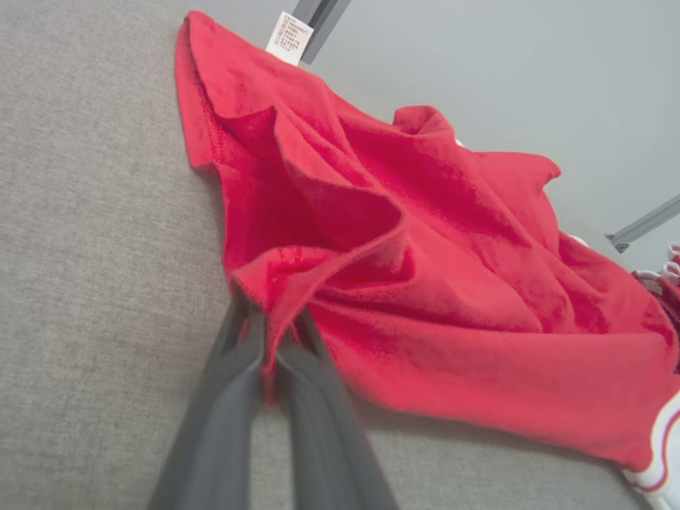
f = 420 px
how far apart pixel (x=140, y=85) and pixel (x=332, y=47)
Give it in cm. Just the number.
55.5
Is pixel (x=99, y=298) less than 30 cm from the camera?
Yes
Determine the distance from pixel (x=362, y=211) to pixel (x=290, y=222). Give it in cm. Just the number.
3.5
